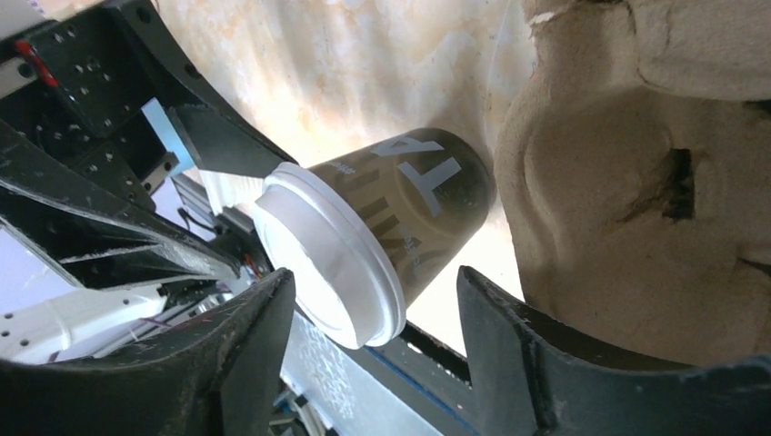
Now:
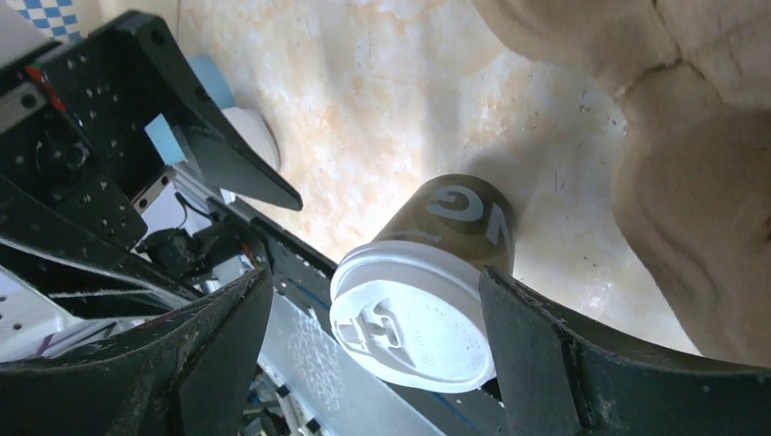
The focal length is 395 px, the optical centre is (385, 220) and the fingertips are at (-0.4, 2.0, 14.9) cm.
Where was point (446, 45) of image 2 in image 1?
[395, 31]
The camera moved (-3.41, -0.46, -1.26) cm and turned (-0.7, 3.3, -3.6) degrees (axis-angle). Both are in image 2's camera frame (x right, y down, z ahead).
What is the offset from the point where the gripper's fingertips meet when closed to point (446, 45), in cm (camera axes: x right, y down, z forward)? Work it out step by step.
Same point in image 1: (395, 31)
Lens distortion: small
Without the rotation = (395, 31) rotated by (0.7, -3.3, 3.6) degrees = (384, 25)
Shift in x = 384 − 446 = -62 px
Pixels from centre = 384 − 385 = -1 px
Depth = (focal length × move right − pixels from centre × move ahead) ÷ shift = (395 × (-3.41) − (-1) × (-1.26)) ÷ (-62) = (-1346.95 − 1.26) ÷ (-62) = -1348.21 ÷ (-62) = 21.7 cm
Right of the camera = (x − centre x) × depth ÷ focal length = (446 − 385) × 21.7 ÷ 395 = 3.4 cm
Down from the camera = (y − centre y) × depth ÷ focal length = (45 − 220) × 21.7 ÷ 395 = -9.6 cm
Offset = (right, down, depth) − fingertips = (3.4, -9.6, 21.7) − (-0.4, 2.0, 14.9) = (3.8, -11.6, 6.8) cm
Would closing now pinch that exact spot? no
